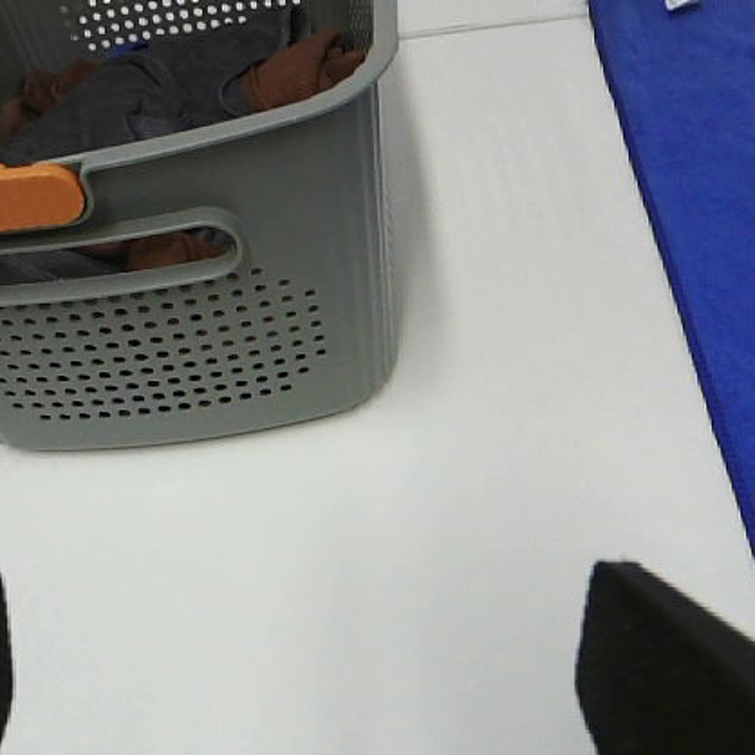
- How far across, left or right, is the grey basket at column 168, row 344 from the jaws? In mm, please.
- 52 mm to the left
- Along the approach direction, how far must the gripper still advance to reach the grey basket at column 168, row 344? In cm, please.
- 28.2 cm
